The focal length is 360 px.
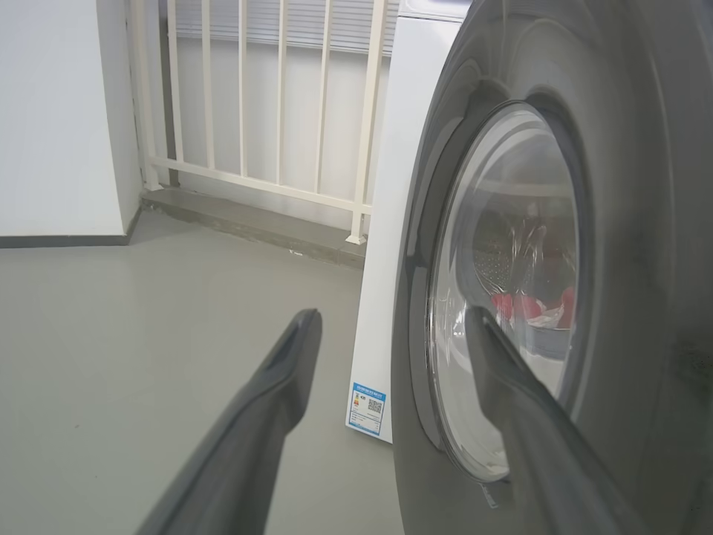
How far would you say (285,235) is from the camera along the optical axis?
5.316 ft

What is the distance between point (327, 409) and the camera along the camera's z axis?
0.800 metres

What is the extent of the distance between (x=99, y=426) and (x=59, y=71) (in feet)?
4.172

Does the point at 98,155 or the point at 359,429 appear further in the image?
the point at 98,155

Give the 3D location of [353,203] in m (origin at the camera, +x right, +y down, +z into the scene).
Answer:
(-0.009, -0.260, 1.530)

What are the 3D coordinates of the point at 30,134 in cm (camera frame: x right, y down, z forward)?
(-116.3, -47.5, 137.4)

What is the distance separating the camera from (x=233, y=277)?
1393 millimetres

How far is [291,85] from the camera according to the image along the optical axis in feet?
4.919

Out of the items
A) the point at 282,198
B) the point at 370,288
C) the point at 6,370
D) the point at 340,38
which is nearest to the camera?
the point at 370,288

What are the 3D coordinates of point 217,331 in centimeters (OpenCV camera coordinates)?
(-39.2, 18.6, 105.5)

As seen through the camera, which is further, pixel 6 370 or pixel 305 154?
pixel 305 154

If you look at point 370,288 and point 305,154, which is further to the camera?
point 305,154

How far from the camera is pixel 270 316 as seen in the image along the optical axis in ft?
3.783

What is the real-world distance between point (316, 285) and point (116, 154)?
949 mm

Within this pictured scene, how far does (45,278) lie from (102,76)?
0.728 metres

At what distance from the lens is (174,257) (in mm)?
1537

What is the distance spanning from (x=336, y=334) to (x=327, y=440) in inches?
15.03

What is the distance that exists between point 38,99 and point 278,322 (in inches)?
46.25

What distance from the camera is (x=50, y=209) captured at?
58.26 inches

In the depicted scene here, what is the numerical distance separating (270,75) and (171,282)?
0.901 metres

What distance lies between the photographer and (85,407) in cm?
74.6

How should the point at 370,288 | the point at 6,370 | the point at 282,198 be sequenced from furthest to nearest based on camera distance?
the point at 282,198
the point at 6,370
the point at 370,288

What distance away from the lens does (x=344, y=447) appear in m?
0.717
